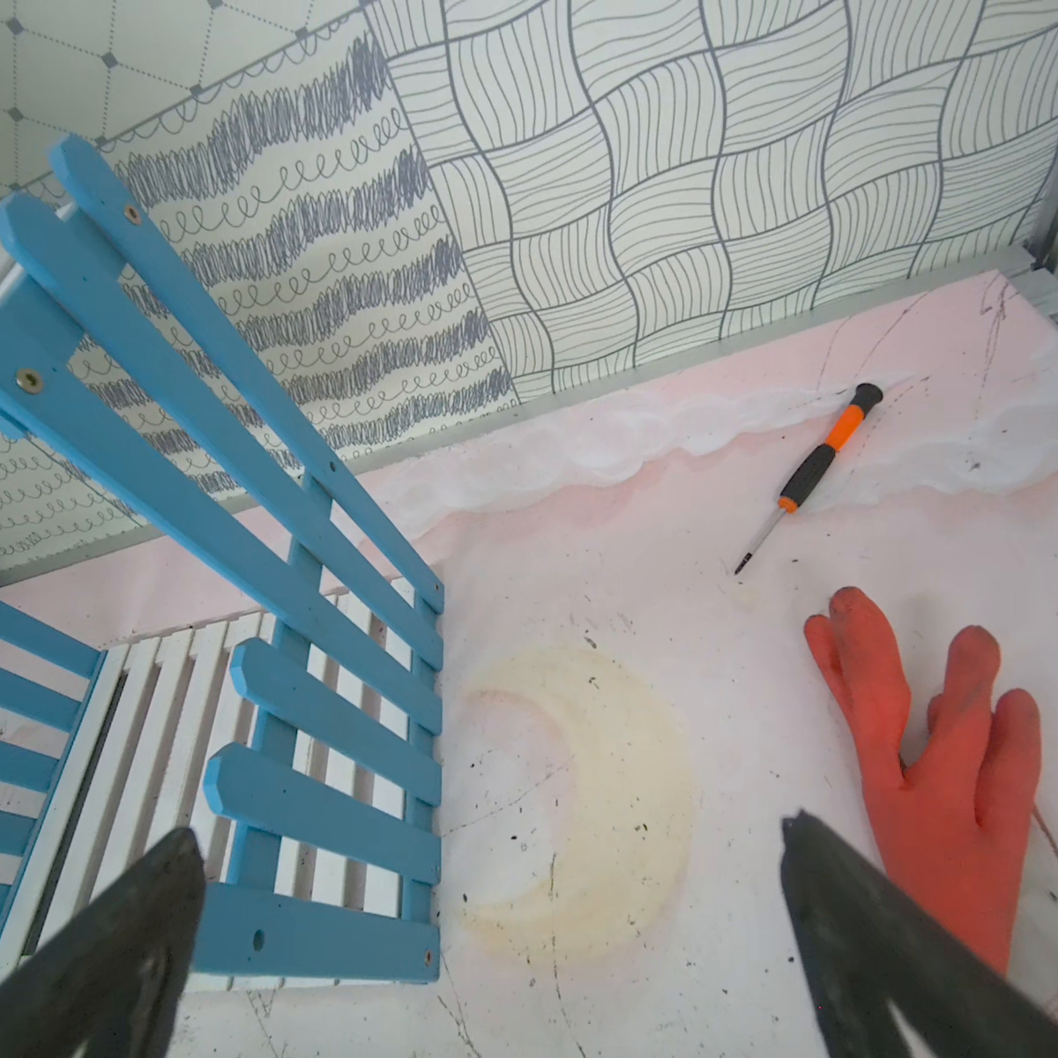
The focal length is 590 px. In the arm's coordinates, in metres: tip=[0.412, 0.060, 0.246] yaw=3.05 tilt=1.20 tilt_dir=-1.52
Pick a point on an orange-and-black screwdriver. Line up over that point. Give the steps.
Orange-and-black screwdriver: at (866, 398)
Where the gripper would land: (662, 990)
Gap right in the image ~ 0.174 m
Gap up in the image ~ 0.269 m
Image right, in the arm's axes = (cos(yaw), sin(yaw)) = (cos(3.05), sin(3.05)) = (-0.996, 0.091)
Image up, in the arm's axes = (-sin(yaw), cos(yaw)) = (-0.091, -0.996)
Move = gap right * image right + gap up * image up = 0.174 * (-0.996, 0.091) + 0.269 * (-0.091, -0.996) = (-0.198, -0.252) m
Target = tip + move = (0.412, 0.060) + (-0.198, -0.252) = (0.214, -0.192) m
Distance to move = sqrt((-0.198)**2 + (-0.252)**2) = 0.320 m
Lined up to begin with (within 0.02 m)? 0.320 >= 0.02, so no
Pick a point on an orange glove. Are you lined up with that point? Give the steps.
Orange glove: at (948, 806)
Where the gripper would land: (662, 990)
Gap right in the image ~ 0.123 m
Gap up in the image ~ 0.050 m
Image right, in the arm's axes = (cos(yaw), sin(yaw)) = (cos(3.05), sin(3.05)) = (-0.996, 0.091)
Image up, in the arm's axes = (-sin(yaw), cos(yaw)) = (-0.091, -0.996)
Move = gap right * image right + gap up * image up = 0.123 * (-0.996, 0.091) + 0.050 * (-0.091, -0.996) = (-0.127, -0.039) m
Target = tip + move = (0.412, 0.060) + (-0.127, -0.039) = (0.285, 0.021) m
Distance to move = sqrt((-0.127)**2 + (-0.039)**2) = 0.133 m
Lined up (within 0.02 m)? 0.133 >= 0.02, so no
